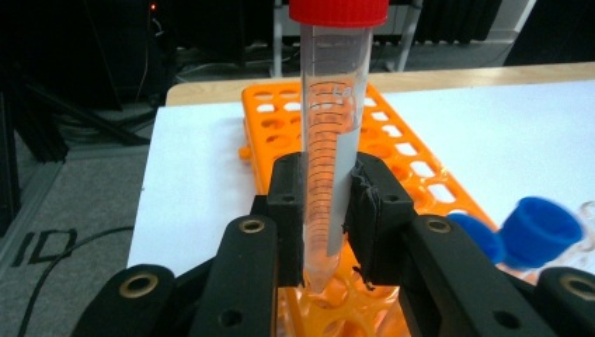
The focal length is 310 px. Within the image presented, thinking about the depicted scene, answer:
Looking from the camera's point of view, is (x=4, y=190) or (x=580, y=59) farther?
(x=580, y=59)

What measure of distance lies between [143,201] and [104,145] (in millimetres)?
1213

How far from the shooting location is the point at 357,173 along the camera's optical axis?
0.09 m

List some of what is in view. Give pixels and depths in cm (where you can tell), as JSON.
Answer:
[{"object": "clear red-capped tube", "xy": [333, 127]}, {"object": "rack", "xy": [400, 141], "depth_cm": 22.9}]

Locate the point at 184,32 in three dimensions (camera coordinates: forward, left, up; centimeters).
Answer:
(172.0, 64.2, 77.3)

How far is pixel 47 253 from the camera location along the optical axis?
876 mm

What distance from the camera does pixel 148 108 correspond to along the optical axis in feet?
4.62

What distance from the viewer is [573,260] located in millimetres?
214

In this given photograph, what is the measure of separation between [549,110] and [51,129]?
1434 mm

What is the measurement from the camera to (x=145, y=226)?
0.707ft

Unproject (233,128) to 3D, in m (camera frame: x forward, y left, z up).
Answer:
(0.309, 0.065, 0.041)

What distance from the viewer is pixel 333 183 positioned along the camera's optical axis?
8.7 centimetres

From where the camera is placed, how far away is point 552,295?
5.6cm

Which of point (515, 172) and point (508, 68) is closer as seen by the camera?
point (515, 172)

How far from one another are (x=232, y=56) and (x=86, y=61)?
2.259ft

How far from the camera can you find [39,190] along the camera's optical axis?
41.00 inches

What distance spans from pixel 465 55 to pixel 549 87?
210.6cm

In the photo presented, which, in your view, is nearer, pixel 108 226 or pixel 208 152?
pixel 208 152
